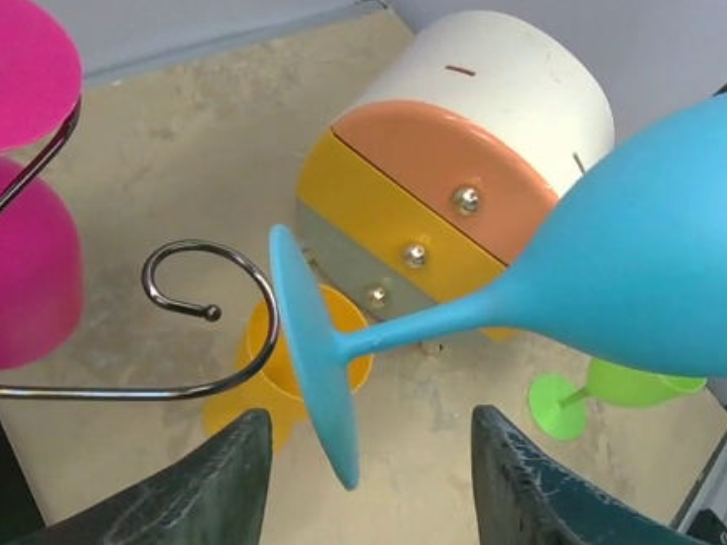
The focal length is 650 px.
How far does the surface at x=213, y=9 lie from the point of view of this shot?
0.713 m
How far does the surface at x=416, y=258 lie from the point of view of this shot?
0.516 m
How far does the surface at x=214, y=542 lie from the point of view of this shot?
0.098 m
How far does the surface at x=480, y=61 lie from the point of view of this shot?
0.497 m
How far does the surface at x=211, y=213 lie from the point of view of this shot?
0.628 m
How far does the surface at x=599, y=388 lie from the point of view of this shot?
0.596 m
